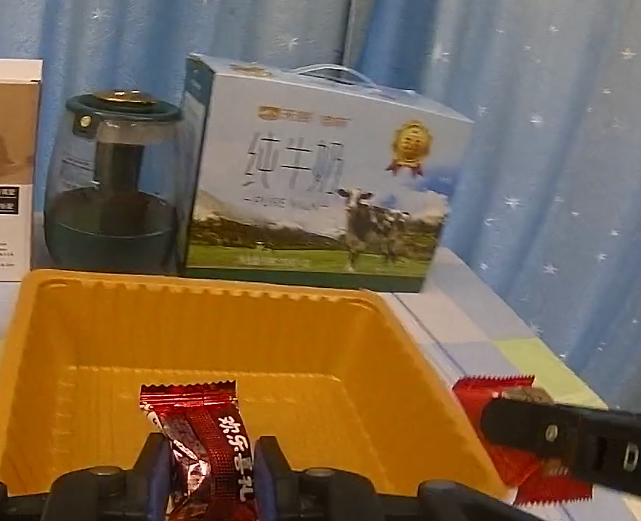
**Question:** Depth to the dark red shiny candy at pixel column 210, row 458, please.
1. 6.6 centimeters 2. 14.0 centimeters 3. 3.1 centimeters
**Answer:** 2

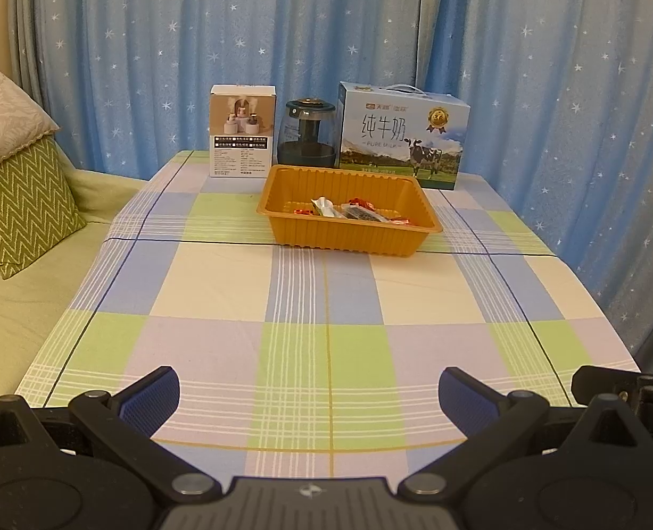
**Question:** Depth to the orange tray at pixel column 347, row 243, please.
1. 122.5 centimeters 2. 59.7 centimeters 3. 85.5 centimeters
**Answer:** 2

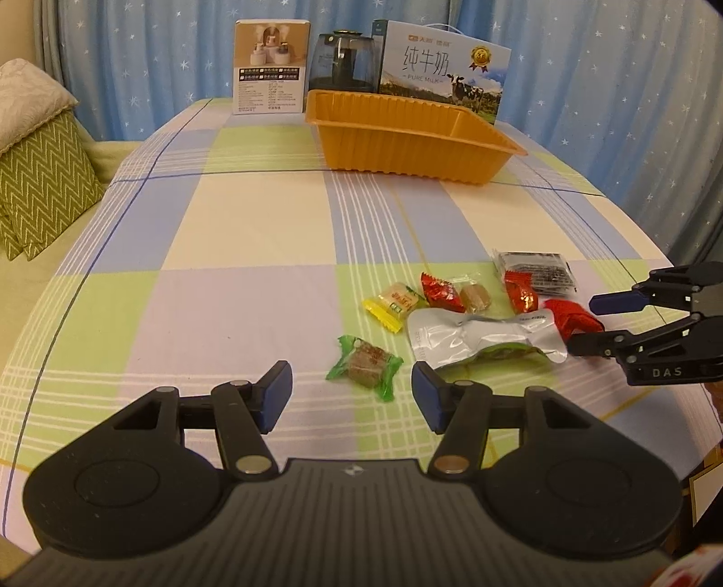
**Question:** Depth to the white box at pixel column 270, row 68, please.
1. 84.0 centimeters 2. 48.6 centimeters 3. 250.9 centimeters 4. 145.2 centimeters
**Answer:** 2

